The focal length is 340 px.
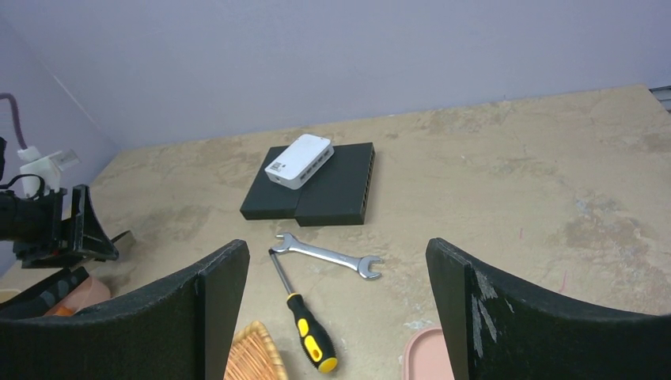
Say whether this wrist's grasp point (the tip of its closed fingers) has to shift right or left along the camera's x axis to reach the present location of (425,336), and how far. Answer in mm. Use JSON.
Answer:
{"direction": "right", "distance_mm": 87}

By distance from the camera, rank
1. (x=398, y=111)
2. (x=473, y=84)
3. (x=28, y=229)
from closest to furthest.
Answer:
(x=28, y=229), (x=473, y=84), (x=398, y=111)

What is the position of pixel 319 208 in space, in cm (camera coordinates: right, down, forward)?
(-3.3, 2.0, 50.0)

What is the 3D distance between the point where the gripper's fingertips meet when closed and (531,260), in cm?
32.8

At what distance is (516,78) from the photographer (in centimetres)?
58.0

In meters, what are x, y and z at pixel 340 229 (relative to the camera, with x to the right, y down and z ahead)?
(-0.002, 0.050, 0.494)

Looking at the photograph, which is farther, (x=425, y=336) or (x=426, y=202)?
(x=426, y=202)

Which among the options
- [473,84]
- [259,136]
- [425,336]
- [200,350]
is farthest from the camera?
[259,136]

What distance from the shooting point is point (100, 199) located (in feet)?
2.383

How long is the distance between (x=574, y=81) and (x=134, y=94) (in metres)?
0.866

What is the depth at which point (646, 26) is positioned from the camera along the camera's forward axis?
494mm

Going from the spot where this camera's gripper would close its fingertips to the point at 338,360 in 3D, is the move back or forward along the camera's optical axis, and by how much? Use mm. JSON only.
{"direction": "forward", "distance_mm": 218}

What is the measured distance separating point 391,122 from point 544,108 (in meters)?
0.258

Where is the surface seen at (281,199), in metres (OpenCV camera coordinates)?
(-0.094, 0.008, 0.534)

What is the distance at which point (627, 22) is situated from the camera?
0.494 metres

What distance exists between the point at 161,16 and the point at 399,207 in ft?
1.781

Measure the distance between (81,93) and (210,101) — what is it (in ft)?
1.047

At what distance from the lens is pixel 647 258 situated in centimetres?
35.7

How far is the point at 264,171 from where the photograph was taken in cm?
59.7

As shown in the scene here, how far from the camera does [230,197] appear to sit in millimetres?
613

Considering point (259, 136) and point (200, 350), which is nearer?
point (200, 350)

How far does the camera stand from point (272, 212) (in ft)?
1.742

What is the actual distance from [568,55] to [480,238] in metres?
0.353

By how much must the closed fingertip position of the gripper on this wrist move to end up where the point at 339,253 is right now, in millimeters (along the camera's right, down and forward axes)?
(-2, 53, 312)

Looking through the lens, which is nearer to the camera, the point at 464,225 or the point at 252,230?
the point at 464,225

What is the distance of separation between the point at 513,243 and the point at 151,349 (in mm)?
417

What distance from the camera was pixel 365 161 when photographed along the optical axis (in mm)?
548
